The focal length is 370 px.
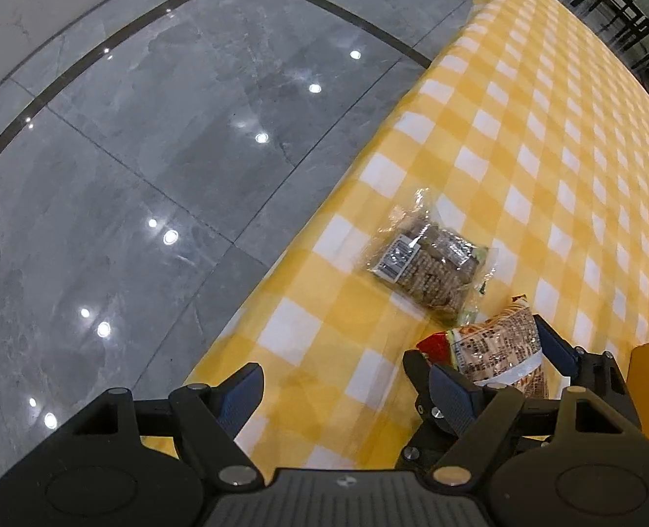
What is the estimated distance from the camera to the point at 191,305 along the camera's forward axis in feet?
1.854

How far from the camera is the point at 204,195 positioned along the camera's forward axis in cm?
62.5

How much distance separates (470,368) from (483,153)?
19.1cm

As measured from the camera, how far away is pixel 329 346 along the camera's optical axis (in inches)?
7.81

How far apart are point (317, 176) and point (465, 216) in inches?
18.81

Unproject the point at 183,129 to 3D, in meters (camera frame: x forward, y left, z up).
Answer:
(0.654, 0.283, 0.267)

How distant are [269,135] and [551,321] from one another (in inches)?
24.22

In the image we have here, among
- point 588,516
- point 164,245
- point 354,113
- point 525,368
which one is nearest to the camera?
point 588,516

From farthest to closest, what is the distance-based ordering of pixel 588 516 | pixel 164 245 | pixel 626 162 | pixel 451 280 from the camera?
pixel 164 245 → pixel 626 162 → pixel 451 280 → pixel 588 516

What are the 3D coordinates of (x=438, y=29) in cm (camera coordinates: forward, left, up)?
(99.5, -36.5, 79.3)

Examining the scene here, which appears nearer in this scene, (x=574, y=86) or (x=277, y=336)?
(x=277, y=336)

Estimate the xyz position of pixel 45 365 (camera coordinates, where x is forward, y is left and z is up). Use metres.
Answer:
(0.468, 0.479, -0.164)

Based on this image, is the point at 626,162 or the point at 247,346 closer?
the point at 247,346

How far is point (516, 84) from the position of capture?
13.22 inches

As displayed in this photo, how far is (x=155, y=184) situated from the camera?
1.996ft

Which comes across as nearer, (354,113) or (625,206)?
(625,206)

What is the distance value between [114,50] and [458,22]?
112.0 centimetres

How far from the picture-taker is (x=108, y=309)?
526mm

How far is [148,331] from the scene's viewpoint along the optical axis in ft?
1.753

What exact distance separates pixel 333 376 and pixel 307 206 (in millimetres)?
506

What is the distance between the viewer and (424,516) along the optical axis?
0.046 m

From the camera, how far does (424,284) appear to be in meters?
0.209

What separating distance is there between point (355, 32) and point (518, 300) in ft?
3.066
